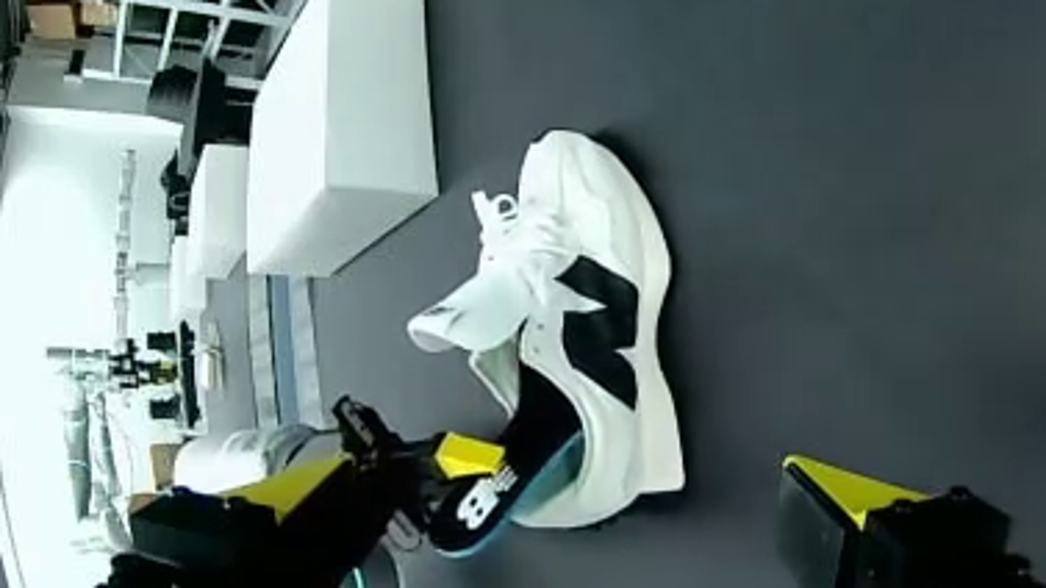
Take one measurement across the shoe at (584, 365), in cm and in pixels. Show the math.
Real size ~ 24.1 cm
Opposite edges: (492, 200), (656, 493)
Size in pixels = sqrt((656 - 492)**2 + (493 - 200)**2) = 336 px
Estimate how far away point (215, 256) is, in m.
1.49
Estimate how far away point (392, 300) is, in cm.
72.9
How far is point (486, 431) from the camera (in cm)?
57.0
